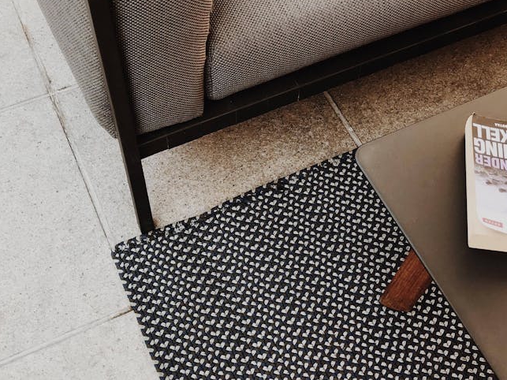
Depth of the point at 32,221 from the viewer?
Its depth is about 1.71 metres.
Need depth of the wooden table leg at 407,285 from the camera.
It's roughly 1.55 metres from the lens.
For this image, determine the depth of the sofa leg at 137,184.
About 1.61 metres.
